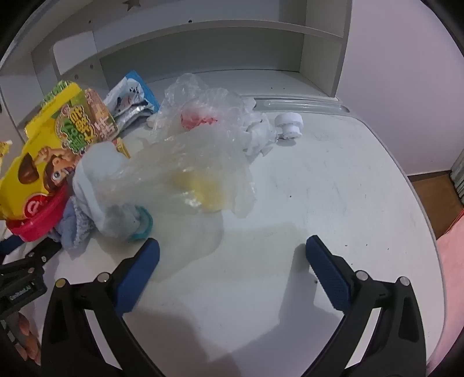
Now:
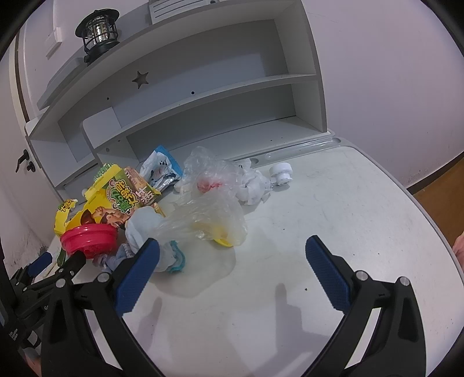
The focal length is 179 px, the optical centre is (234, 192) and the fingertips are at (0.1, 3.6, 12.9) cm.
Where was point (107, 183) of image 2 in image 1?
[59, 110]
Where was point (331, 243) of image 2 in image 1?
[343, 226]
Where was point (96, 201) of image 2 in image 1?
[40, 138]
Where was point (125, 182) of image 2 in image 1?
[83, 109]
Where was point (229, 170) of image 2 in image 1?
[230, 103]
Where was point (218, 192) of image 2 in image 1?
[212, 131]
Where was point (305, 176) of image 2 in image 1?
[314, 136]
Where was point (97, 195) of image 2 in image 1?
[43, 128]
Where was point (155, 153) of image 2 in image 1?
[125, 79]
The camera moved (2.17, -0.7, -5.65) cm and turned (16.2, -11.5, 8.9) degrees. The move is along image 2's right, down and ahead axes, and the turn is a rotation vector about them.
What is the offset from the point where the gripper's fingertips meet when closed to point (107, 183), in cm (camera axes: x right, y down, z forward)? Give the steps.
Match in image 1: (59, 110)
Lens distortion: too large to triangulate
Estimated depth ≈ 17.4 cm
Right of the camera ≈ -15.2 cm
Down from the camera ≈ -1.1 cm
Offset = (right, down, depth) - fingertips = (-15.2, -1.1, 17.4) - (0.1, 3.6, 12.9) = (-15.3, -4.7, 4.5) cm
Would the fingertips close on that exact spot? no
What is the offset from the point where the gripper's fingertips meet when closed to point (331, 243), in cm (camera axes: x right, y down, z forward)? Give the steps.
Match in image 1: (343, 226)
Lens distortion: large, but it mostly cancels out here
Without the rotation = (343, 226) rotated by (-16.2, 11.5, -8.9) degrees = (425, 268)
Parallax in x = 425 - 331 = 94 px
Pixels from centre = 425 - 234 = 191 px
Depth = (focal length × move right - pixels from centre × move ahead) / parallax = (179 × 2.17 - 191 × (-5.65)) / 94 = (388.43 - (-1079.15)) / 94 = 1467.58 / 94 = 15.6 cm
Right of the camera ≈ 9.8 cm
Down from the camera ≈ 5.2 cm
Offset = (right, down, depth) - fingertips = (9.8, 5.2, 15.6) - (0.1, 3.6, 12.9) = (9.7, 1.6, 2.7) cm
Would the fingertips close on that exact spot? no
